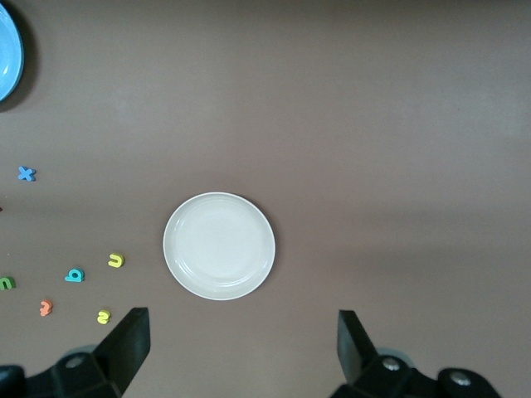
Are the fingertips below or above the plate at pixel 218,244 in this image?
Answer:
below
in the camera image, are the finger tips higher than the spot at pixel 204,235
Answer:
no
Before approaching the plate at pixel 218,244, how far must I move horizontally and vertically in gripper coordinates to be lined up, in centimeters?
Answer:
7.4 centimeters left, 6.9 centimeters down
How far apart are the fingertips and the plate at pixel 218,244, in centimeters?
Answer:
42.9 centimeters
